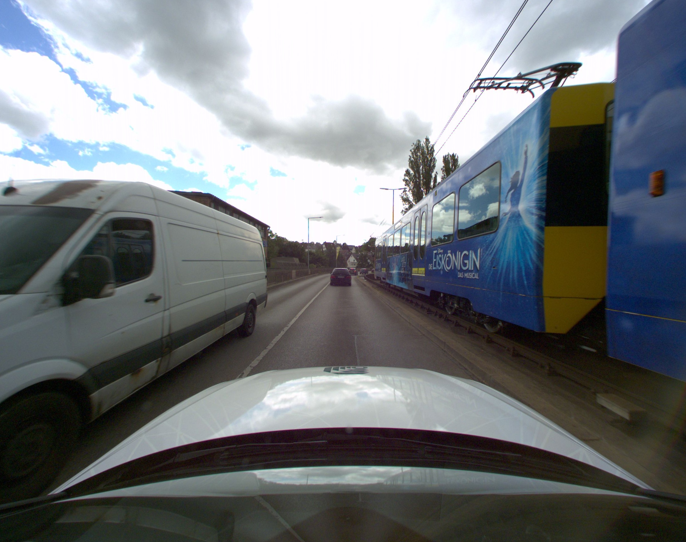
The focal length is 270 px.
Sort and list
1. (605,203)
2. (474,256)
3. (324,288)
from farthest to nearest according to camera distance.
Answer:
(324,288), (474,256), (605,203)

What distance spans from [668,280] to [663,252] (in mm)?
203

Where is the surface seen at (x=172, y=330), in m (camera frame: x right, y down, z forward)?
(-2.06, 0.71, 3.25)

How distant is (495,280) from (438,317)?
3.68 metres

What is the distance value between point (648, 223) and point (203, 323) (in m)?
4.90

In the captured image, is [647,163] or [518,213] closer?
[647,163]

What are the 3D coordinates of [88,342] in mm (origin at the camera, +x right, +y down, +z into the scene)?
(-2068, 569, 2194)

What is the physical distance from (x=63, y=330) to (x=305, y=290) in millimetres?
15608

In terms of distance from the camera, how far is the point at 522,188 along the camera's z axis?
146 inches

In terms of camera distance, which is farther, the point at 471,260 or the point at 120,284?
the point at 471,260

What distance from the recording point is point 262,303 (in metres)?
6.91

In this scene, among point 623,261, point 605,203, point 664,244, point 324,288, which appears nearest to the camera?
point 664,244

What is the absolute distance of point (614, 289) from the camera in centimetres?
232

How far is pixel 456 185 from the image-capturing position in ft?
18.9

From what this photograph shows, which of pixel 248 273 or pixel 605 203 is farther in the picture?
pixel 248 273

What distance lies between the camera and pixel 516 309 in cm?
372

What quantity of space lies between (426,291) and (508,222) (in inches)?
179

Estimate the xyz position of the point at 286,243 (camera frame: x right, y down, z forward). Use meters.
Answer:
(-15.88, -7.75, 75.20)

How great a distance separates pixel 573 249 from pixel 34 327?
4.66m

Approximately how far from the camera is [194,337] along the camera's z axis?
12.0ft

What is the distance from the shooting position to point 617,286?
231 cm

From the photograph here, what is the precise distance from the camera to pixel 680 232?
188 cm

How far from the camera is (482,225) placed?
4656 millimetres
